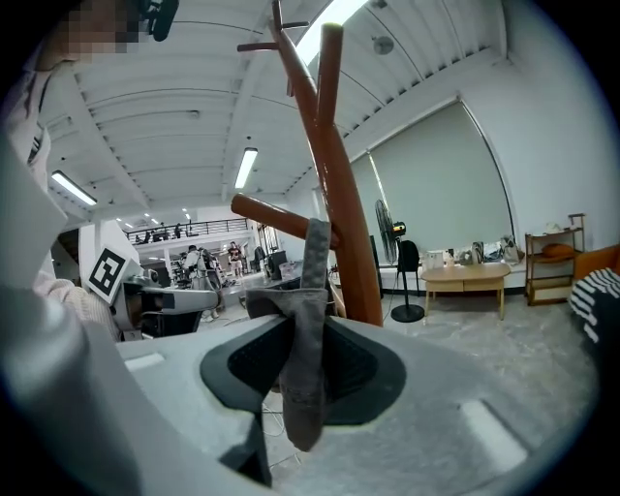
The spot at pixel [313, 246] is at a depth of 11 cm.
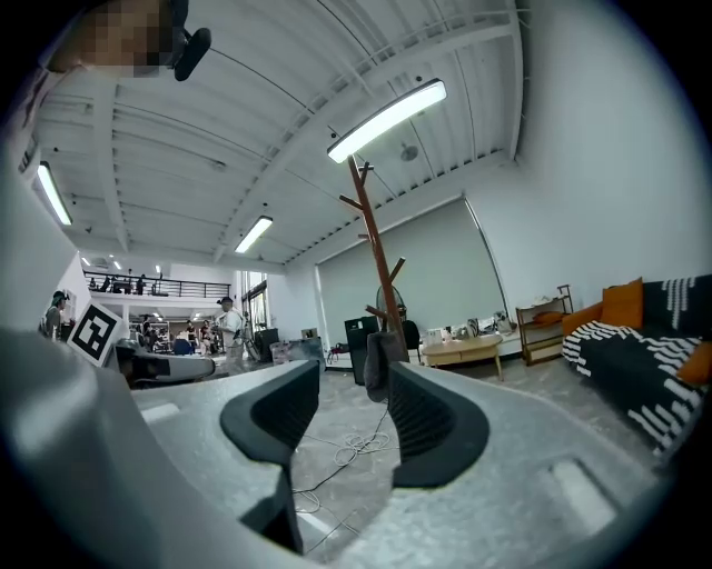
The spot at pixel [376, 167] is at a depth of 202 cm.
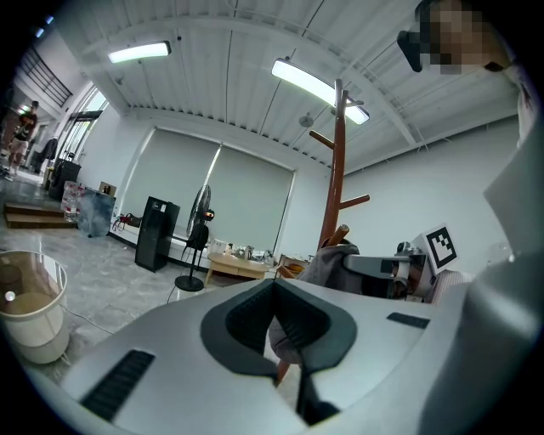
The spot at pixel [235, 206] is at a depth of 254 cm.
